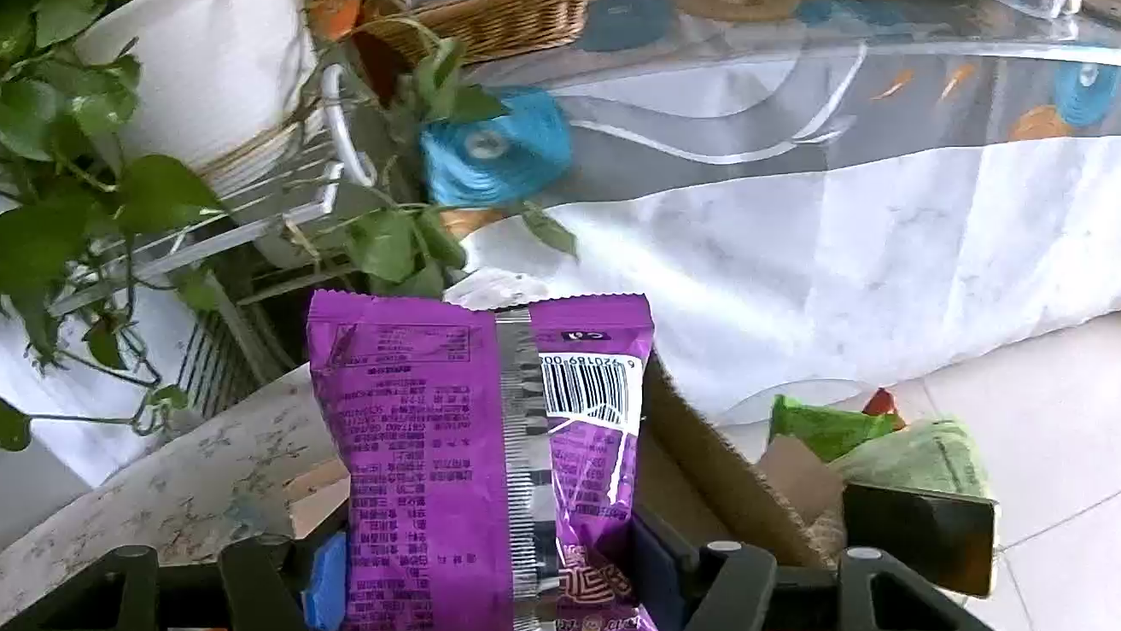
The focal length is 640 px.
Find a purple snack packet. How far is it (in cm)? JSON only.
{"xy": [488, 508], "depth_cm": 11.8}
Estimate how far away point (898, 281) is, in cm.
52.6
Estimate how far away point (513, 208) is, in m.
0.463
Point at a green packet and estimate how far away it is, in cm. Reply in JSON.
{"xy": [830, 431], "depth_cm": 48.5}
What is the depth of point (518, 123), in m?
0.404
